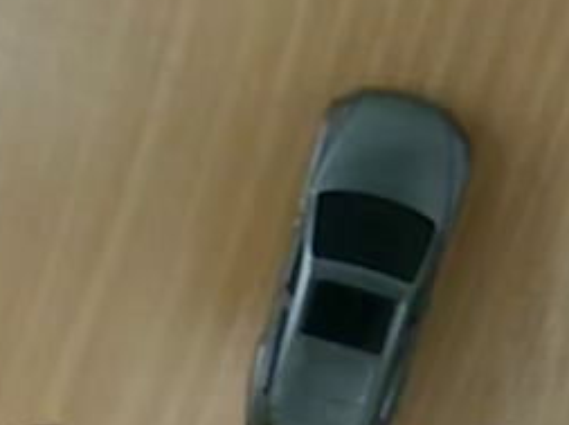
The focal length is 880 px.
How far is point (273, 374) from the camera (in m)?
0.149
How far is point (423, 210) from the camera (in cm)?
14.3
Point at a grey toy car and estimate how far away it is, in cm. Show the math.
Pixel: (390, 169)
Opposite edges: (286, 258), (428, 298)
Size in pixels = sqrt((428 - 286)^2 + (298 - 258)^2) = 148 px
Actual size: about 2.5 cm
Distance = focal length * actual size / size in pixels = 880 * 2.5 / 148 = 14.9 cm
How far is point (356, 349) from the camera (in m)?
0.146
